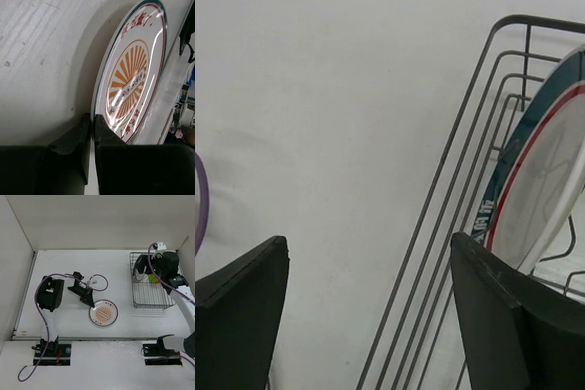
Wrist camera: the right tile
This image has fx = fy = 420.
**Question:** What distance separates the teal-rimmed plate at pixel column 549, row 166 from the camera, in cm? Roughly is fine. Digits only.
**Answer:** 31

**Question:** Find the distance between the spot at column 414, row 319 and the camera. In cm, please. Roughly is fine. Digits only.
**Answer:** 39

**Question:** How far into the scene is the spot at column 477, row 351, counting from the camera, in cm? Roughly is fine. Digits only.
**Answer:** 11

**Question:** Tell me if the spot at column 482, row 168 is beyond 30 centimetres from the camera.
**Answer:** yes

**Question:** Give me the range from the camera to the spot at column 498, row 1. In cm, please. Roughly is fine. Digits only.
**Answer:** 49

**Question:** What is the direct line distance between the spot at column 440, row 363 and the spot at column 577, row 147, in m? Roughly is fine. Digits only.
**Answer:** 0.23

